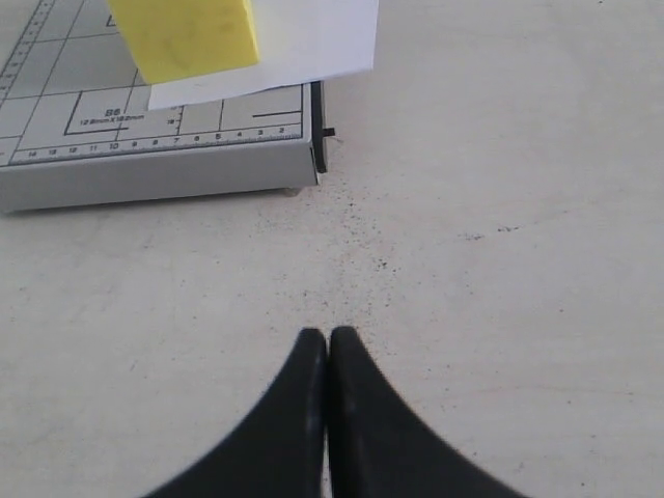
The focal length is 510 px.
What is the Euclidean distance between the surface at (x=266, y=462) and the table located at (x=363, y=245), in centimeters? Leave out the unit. 17.7
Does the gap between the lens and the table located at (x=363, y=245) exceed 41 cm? No.
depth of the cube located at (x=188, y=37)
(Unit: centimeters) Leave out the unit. 24.9
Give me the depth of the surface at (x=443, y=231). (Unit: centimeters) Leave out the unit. 23.9
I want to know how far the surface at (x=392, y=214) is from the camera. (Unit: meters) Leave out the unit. 0.249
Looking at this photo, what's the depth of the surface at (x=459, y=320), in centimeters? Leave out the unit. 21.3
